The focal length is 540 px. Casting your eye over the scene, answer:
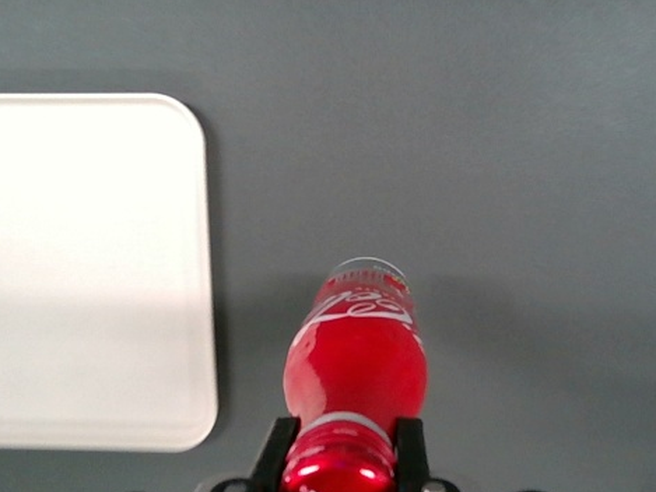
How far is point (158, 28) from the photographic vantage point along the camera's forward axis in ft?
1.21

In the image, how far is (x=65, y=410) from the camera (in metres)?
0.41

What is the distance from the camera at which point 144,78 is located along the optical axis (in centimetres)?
37.3

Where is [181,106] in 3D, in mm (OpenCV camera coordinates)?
(-96, -92, 368)

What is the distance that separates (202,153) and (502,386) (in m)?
0.27

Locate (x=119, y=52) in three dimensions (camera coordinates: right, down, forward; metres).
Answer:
(-0.137, -0.128, 0.372)

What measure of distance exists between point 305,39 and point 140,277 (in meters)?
0.20

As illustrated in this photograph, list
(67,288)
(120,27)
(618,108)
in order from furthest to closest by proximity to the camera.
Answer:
1. (67,288)
2. (120,27)
3. (618,108)

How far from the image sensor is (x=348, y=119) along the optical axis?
36.1cm

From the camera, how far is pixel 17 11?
37.6 centimetres

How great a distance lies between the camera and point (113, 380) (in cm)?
40.1

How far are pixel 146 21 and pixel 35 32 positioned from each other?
0.07 m

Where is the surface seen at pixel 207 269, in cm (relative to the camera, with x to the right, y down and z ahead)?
(-8.3, 1.6, 38.3)

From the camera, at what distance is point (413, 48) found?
351 mm

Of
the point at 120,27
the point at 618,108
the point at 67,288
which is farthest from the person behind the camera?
the point at 67,288

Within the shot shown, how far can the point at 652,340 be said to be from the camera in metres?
0.36

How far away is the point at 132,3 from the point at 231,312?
21.5cm

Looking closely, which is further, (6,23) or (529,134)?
(6,23)

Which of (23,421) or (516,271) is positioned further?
(23,421)

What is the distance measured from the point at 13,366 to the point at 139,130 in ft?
0.65

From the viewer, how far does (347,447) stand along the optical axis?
0.13 m

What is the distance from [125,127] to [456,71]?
0.735 ft

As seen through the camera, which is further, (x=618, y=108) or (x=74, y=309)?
(x=74, y=309)
